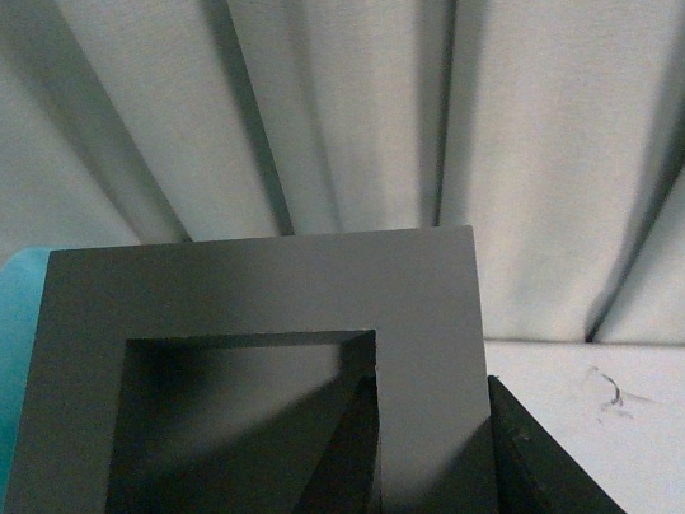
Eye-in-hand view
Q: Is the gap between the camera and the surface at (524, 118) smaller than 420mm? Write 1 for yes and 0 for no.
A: 1
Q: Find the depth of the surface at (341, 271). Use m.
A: 0.094m
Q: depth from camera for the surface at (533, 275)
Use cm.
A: 30.0cm
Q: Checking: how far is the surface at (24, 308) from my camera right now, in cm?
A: 36.7cm
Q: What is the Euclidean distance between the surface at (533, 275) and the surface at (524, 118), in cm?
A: 11.8cm
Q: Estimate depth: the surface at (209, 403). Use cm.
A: 10.4cm
